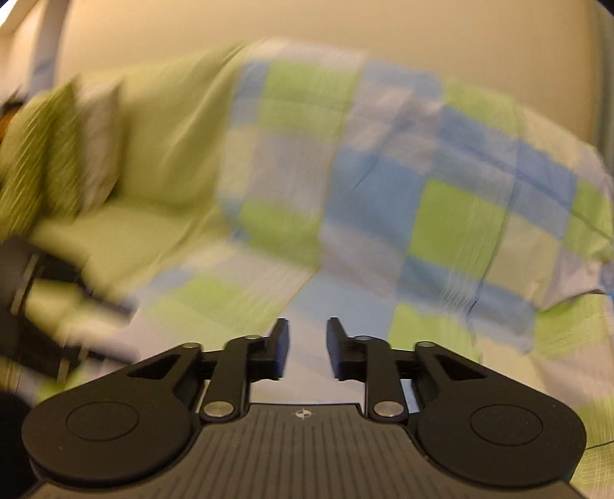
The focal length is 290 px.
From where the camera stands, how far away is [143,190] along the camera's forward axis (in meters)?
0.68

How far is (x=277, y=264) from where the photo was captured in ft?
1.80

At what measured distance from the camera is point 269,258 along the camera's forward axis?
56.1cm

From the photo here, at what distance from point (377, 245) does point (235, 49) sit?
495 mm

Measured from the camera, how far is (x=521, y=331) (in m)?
0.45

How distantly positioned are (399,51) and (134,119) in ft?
2.43

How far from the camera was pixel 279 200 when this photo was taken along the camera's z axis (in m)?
0.52

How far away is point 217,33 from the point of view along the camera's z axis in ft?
2.30

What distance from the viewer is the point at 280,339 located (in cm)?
10.4

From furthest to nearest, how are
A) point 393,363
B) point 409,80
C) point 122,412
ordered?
1. point 409,80
2. point 393,363
3. point 122,412

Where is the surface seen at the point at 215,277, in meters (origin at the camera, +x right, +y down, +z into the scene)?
(-0.153, 0.027, 0.475)

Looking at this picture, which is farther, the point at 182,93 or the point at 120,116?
the point at 120,116

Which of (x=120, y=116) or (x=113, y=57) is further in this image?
(x=113, y=57)

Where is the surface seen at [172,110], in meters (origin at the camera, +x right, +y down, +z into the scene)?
(-0.313, -0.355, 0.556)

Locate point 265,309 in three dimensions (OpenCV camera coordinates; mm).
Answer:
(-60, 73, 425)

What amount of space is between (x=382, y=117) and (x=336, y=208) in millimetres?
179

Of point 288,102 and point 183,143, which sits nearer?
point 288,102

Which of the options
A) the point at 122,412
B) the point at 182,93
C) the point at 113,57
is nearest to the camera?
the point at 122,412

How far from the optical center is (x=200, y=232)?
62.5 cm

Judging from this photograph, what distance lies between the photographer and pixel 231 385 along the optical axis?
6.7 centimetres

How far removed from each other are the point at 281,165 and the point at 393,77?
0.869 feet

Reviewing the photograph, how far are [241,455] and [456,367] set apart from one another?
6.4 centimetres

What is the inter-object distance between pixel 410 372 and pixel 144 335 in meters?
0.35
